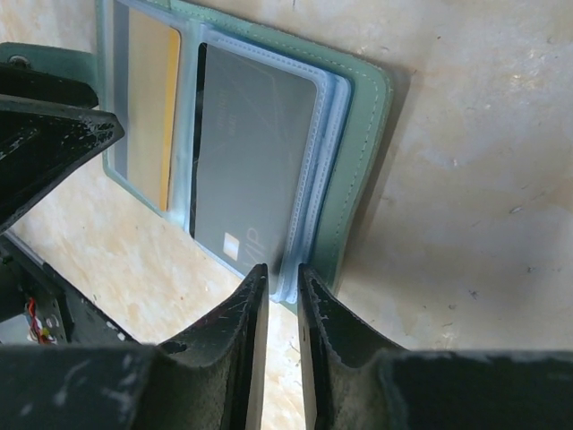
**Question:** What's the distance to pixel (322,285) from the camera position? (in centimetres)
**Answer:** 11.7

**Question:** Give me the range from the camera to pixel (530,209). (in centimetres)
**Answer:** 9.8

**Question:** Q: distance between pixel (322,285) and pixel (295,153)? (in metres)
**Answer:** 0.044

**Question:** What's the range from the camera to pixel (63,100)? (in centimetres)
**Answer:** 20.1

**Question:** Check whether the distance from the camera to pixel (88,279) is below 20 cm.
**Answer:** No

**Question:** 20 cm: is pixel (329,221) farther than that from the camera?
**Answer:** No

